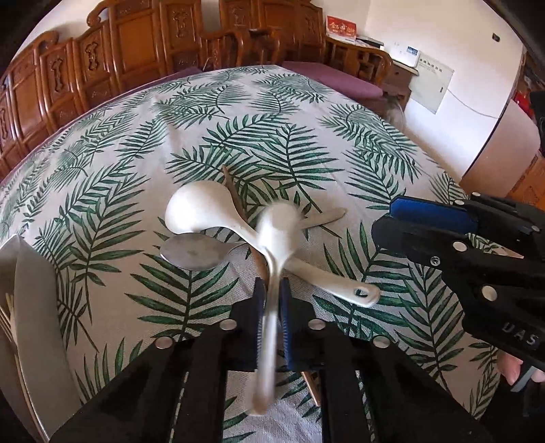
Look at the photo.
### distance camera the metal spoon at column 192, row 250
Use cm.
12.1

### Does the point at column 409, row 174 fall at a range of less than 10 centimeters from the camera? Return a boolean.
false

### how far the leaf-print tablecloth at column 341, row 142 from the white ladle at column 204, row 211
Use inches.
7.6

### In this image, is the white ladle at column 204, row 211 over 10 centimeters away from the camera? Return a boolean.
true

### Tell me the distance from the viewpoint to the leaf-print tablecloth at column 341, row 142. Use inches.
9.4

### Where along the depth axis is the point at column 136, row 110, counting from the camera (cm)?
27.7

